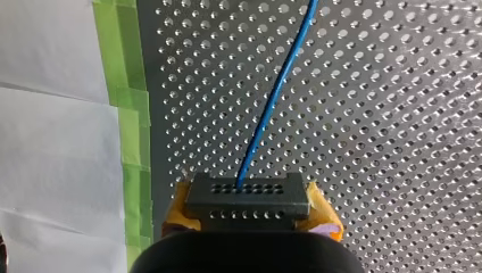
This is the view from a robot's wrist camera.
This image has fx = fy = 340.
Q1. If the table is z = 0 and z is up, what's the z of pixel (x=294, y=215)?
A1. about 27.2 centimetres

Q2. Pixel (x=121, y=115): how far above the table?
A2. about 0.0 centimetres

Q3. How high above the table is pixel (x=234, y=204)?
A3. about 27.5 centimetres

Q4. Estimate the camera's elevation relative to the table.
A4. about 36.4 centimetres

